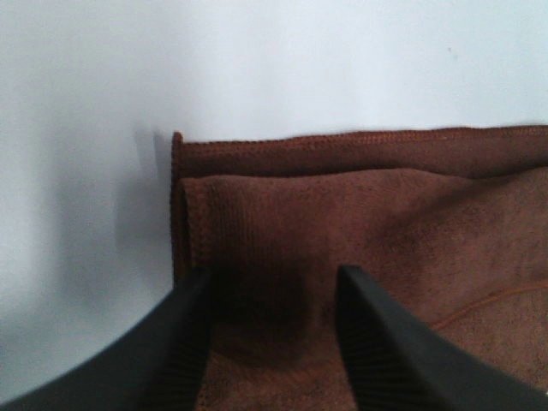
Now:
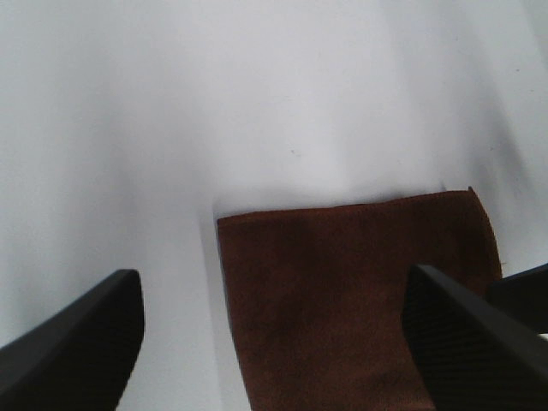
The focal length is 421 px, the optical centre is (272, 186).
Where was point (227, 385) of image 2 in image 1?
hidden
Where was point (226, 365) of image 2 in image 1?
hidden
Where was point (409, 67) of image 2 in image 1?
out of view
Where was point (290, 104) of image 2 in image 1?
out of view
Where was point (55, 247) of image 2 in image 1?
[185, 108]
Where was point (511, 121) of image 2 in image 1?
out of view
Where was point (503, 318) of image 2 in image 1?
on the gripper
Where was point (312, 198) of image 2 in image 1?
[467, 115]
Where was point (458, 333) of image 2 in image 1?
on the gripper
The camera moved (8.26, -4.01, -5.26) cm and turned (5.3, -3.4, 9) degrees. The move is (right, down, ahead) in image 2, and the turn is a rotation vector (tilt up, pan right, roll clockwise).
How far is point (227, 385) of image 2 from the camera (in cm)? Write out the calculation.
Match in image 1: hidden, so can't triangulate
Depth ≈ 22.8 cm
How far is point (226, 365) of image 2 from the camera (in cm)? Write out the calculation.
Match in image 1: hidden, so can't triangulate
Depth ≈ 23.0 cm
